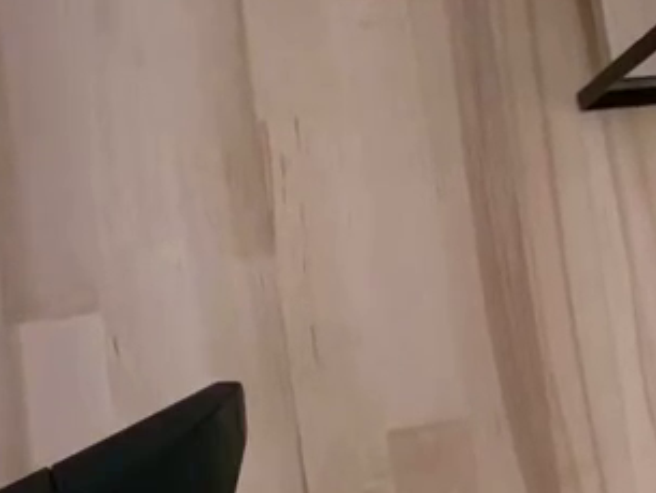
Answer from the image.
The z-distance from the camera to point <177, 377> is 37.6 centimeters.
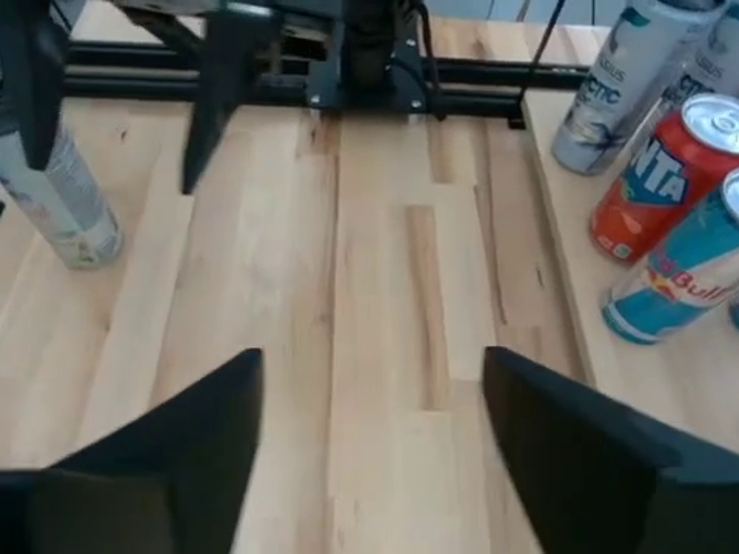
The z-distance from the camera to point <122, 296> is 41.0 centimeters.
